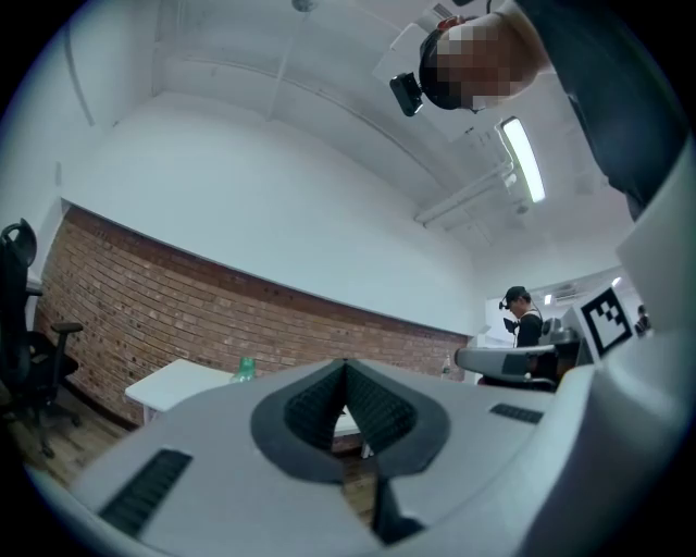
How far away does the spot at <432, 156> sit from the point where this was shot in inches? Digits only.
63.8

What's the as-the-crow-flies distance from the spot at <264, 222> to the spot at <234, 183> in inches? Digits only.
16.6

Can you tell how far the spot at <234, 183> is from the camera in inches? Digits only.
39.4

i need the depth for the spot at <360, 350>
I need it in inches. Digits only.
54.5

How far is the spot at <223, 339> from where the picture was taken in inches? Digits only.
35.5

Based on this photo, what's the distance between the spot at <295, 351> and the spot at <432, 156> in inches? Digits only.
101.3

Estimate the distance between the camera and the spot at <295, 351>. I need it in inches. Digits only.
44.1

